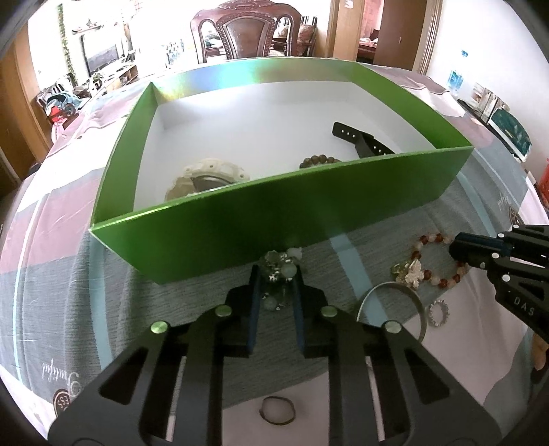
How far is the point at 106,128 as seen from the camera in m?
0.261

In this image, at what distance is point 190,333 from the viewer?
0.062 meters

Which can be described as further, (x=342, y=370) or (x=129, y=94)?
(x=129, y=94)

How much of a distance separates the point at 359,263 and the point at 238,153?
0.146 m

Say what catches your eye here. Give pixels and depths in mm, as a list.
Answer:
- green box (240,220): 92 mm
- black strap (360,139): 194 mm

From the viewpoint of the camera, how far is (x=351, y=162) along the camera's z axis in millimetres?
86

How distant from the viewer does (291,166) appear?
0.188 meters

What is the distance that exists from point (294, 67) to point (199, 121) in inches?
5.42

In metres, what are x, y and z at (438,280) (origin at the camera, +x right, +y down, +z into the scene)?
(0.129, 0.049, 0.124)

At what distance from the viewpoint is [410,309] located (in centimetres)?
11.5

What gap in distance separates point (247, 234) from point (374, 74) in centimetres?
26.1

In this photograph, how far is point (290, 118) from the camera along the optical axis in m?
0.237

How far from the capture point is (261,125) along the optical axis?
0.227m

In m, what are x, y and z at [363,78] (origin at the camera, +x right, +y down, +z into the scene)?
(0.123, -0.194, 0.227)

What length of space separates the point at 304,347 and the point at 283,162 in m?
0.160

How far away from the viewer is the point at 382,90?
206 millimetres

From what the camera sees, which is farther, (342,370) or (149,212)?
(149,212)

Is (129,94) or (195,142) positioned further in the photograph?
(129,94)
